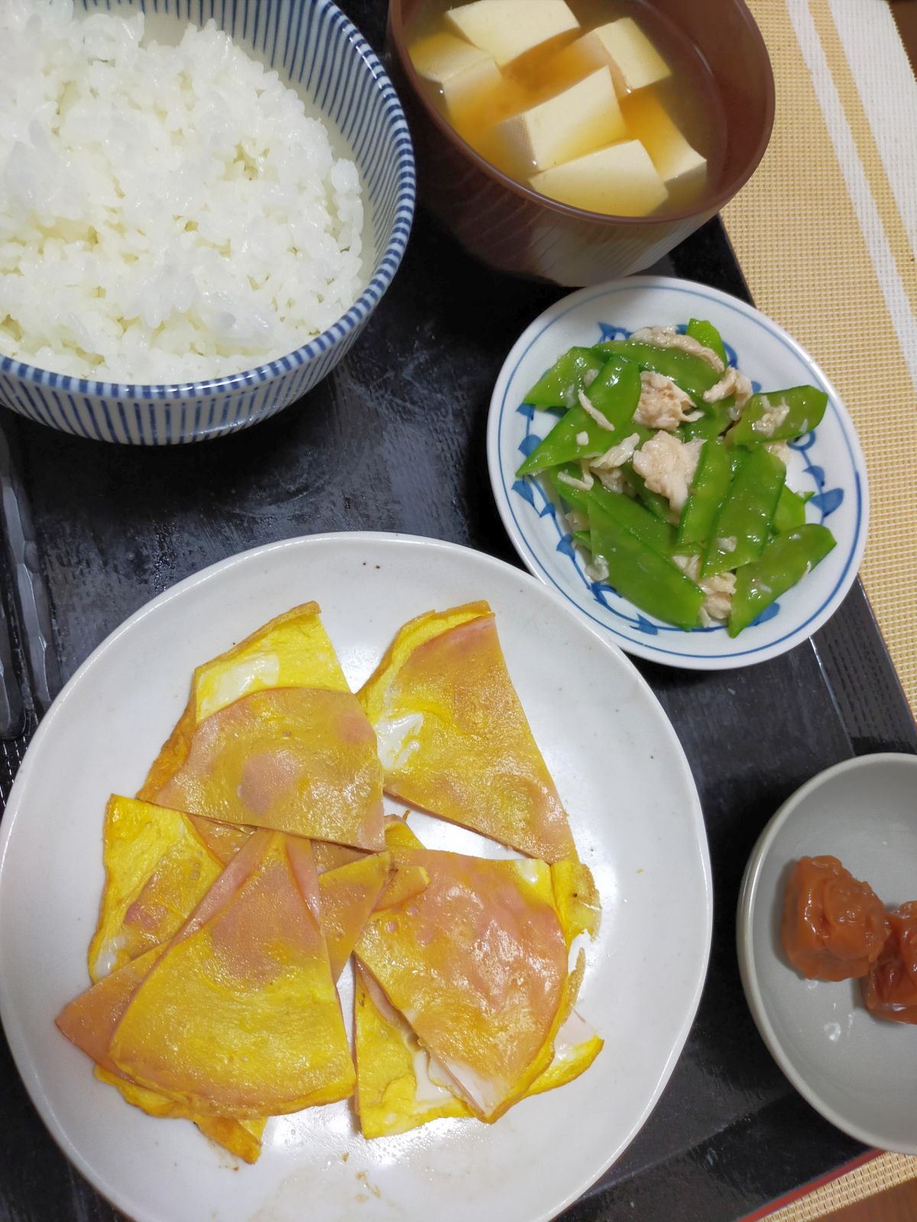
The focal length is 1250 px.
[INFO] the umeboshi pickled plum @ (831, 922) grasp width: 1.2 inches.
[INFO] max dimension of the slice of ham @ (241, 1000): 2.8 inches.
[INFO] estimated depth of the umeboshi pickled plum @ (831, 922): 13.7 inches.
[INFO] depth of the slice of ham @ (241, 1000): 12.1 inches.
